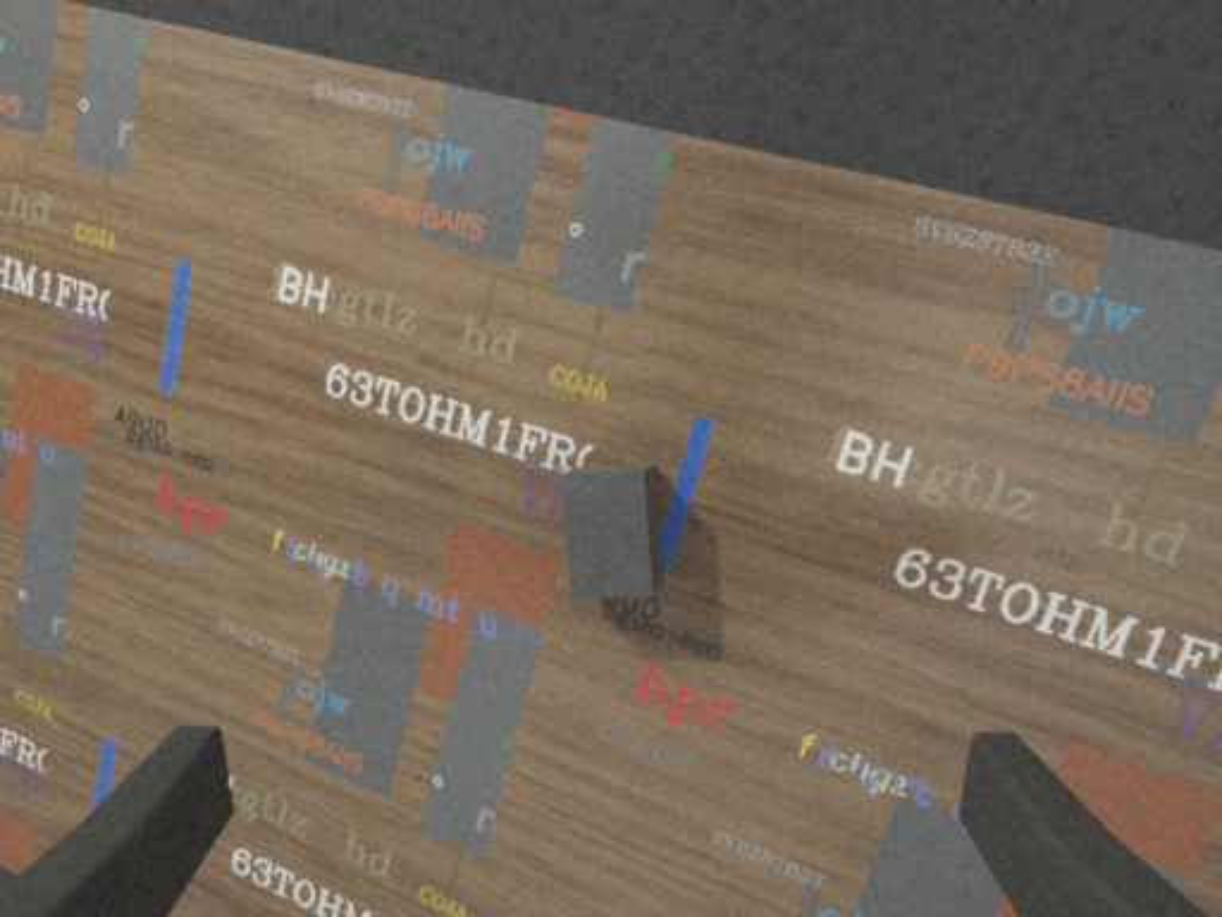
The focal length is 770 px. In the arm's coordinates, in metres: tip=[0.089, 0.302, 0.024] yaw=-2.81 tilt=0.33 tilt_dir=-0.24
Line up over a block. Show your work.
Block: at (612, 531)
Going straight down, the gripper lands at: (720, 556)
Offset right in the picture ≈ -0.028 m
Offset up in the picture ≈ 0.008 m
Picture right, in the arm's axes = (cos(yaw), sin(yaw)) = (cos(-2.81), sin(-2.81)) = (-0.946, -0.326)
Picture up, in the arm's axes = (-sin(yaw), cos(yaw)) = (0.326, -0.946)
Move = offset right * picture right + offset up * picture up = -0.028 * (-0.946, -0.326) + 0.008 * (0.326, -0.946) = (0.029, 0.002) m
Goal = tip + move = (0.089, 0.302) + (0.029, 0.002) = (0.118, 0.304) m
Distance to move = sqrt(0.029^2 + 0.002^2) = 0.029 m
Already lined up (within 0.02 m)? 0.029 >= 0.02, so no
